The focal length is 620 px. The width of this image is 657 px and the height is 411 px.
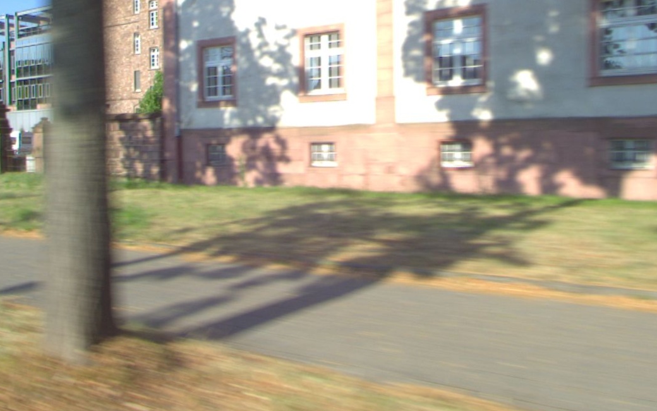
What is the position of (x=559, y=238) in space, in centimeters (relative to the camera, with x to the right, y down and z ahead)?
(287, 38, 787)

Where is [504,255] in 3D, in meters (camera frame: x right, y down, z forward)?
(1.90, 0.51, 6.84)

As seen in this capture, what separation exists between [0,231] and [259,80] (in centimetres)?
959

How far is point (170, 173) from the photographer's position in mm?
19889

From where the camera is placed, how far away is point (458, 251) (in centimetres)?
711

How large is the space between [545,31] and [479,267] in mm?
9299

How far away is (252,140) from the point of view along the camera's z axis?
59.4ft

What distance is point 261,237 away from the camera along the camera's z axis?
819cm

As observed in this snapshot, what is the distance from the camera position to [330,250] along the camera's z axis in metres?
7.36

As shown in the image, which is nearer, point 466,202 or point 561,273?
point 561,273

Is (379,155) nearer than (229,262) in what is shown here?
No

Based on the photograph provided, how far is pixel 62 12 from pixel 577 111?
1235cm

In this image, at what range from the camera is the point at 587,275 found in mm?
5989

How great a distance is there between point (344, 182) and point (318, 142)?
4.47ft

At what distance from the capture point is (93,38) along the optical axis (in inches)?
141

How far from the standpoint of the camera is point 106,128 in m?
3.68

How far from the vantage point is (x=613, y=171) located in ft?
44.1

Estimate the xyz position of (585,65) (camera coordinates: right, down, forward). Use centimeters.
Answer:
(559, -293, 1352)

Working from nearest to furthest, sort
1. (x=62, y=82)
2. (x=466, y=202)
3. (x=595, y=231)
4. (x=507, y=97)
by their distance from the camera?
(x=62, y=82) → (x=595, y=231) → (x=466, y=202) → (x=507, y=97)

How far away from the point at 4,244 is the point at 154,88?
4465cm

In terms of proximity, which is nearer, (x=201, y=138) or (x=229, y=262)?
(x=229, y=262)

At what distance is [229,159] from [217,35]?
362 centimetres

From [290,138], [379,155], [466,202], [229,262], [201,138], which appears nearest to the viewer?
[229,262]
